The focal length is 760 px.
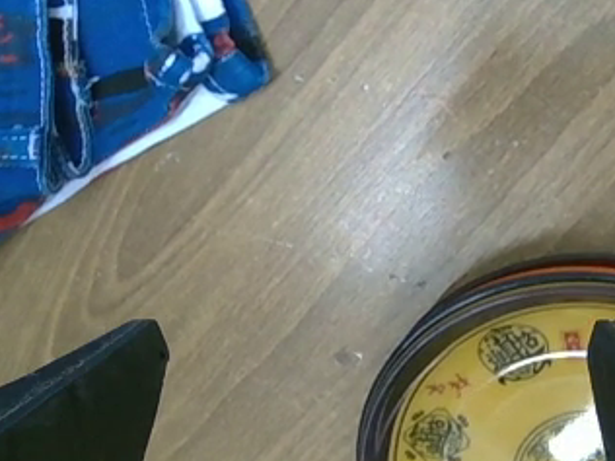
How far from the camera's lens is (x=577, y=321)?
22.6 cm

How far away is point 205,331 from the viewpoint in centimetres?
31.3

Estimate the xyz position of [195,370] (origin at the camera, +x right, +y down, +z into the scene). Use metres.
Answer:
(-0.045, 0.058, 0.320)

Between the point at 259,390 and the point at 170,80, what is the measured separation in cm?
12.7

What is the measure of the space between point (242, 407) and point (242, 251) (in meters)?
0.068

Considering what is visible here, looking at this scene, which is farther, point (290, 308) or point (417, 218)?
point (290, 308)

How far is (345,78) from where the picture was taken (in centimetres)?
26.1

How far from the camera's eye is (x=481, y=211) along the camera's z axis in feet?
0.839

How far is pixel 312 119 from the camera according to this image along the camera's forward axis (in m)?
0.270

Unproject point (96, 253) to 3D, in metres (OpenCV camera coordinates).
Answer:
(-0.085, 0.010, 0.322)

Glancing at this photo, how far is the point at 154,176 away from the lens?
0.301m

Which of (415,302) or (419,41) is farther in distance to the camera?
(415,302)

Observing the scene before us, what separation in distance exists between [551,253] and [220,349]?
138mm

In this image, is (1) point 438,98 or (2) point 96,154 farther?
(2) point 96,154

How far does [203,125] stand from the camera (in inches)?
11.31

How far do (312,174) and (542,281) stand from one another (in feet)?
0.312

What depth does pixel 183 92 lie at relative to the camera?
0.886ft

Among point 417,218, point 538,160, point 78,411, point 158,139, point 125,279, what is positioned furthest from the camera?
point 125,279

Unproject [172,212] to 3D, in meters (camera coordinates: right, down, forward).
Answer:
(-0.051, -0.007, 0.303)

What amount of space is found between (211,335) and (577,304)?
0.497ft

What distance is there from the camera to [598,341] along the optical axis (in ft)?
0.457

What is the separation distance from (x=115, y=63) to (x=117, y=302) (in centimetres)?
9.9

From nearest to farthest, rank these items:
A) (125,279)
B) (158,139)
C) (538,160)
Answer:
(538,160) < (158,139) < (125,279)
